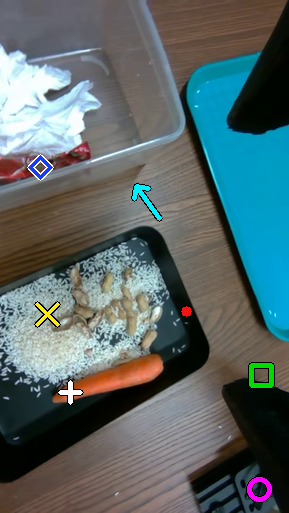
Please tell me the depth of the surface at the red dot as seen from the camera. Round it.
14 inches.

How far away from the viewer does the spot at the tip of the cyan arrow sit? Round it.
14 inches.

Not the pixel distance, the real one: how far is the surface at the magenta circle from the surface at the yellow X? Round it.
14 inches.

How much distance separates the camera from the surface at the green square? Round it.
15 inches.

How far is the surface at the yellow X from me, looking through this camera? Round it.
12 inches.

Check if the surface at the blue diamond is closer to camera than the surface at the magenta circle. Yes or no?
Yes.

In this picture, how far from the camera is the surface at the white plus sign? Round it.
12 inches.

